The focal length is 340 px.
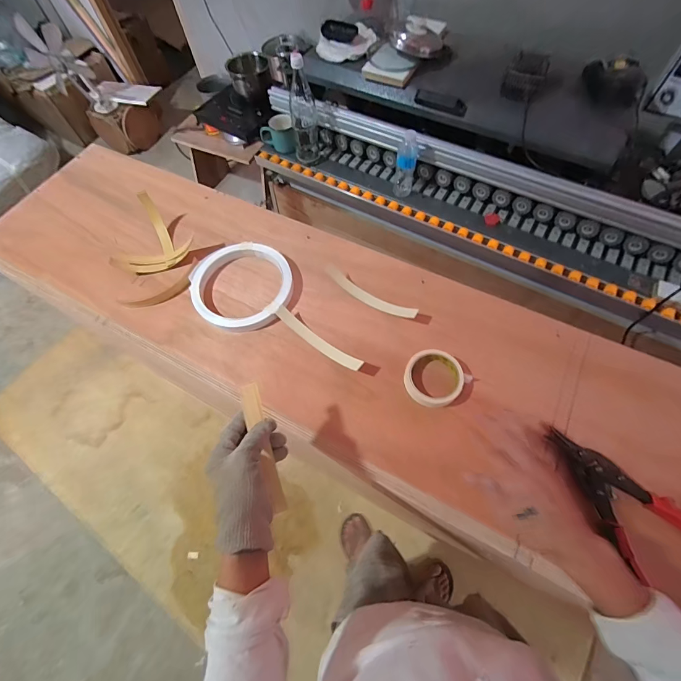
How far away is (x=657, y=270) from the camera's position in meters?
0.935

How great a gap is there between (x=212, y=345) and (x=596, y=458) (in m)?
0.659

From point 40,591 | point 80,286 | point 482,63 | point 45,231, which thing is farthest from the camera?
point 40,591

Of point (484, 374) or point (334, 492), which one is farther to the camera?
point (334, 492)

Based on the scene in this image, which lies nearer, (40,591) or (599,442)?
(599,442)

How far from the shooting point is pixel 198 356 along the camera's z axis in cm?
63.8

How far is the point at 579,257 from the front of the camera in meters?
0.958

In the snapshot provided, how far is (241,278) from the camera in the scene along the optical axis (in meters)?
0.707

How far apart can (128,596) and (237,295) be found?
4.456ft

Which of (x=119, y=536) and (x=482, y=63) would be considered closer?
(x=482, y=63)

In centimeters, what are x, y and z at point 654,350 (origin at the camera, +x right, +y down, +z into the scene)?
(94.7, 3.1, 103.9)

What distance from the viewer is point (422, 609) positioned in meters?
0.509

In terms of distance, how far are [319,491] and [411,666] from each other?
108.8 cm

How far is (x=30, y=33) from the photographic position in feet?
5.935

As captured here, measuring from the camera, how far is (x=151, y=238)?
2.504 ft

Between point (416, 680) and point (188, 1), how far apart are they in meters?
2.356

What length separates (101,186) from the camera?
85.1 cm

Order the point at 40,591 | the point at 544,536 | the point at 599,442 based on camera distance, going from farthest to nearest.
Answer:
1. the point at 40,591
2. the point at 599,442
3. the point at 544,536

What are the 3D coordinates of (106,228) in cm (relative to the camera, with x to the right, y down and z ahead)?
(-53.6, -25.7, 79.0)

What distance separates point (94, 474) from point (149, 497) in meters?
0.243

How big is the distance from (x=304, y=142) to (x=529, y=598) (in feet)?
5.175

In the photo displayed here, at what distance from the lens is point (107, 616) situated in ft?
4.295

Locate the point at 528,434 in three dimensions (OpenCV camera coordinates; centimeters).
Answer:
(30.5, 15.2, 55.8)
